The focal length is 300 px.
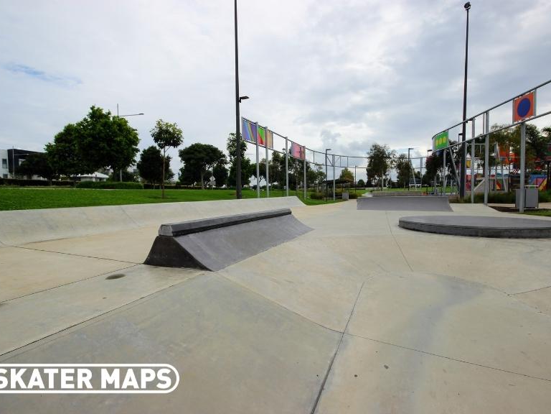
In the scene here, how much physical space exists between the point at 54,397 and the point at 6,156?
9531 centimetres

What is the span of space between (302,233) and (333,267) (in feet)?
8.10

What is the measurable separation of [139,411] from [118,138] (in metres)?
34.0

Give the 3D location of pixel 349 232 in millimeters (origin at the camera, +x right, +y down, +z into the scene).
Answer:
(1832, 634, 7569)

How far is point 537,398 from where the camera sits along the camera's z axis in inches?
83.5

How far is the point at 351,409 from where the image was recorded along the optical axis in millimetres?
1975

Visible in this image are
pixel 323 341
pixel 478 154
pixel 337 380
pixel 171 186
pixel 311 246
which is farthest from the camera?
pixel 171 186

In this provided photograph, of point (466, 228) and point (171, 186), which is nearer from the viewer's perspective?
point (466, 228)

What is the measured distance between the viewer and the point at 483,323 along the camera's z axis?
3.27 meters

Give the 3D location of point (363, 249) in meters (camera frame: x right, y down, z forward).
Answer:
(1.73, 0.83, 5.98)

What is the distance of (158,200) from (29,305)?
12614mm

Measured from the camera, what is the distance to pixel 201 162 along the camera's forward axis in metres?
61.1

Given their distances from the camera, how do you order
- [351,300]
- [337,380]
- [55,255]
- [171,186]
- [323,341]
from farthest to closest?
1. [171,186]
2. [55,255]
3. [351,300]
4. [323,341]
5. [337,380]

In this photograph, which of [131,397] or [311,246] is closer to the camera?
[131,397]

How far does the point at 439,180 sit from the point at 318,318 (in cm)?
6360

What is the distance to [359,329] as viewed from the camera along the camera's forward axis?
3.06 meters

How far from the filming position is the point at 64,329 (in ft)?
6.92

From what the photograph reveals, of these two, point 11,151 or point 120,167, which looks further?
point 11,151

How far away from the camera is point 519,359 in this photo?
8.55ft

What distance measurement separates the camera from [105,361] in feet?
6.18

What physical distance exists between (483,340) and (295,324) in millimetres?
1809

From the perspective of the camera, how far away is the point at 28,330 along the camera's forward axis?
2093 mm

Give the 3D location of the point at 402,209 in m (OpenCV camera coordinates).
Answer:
(6.68, 0.14, 16.04)
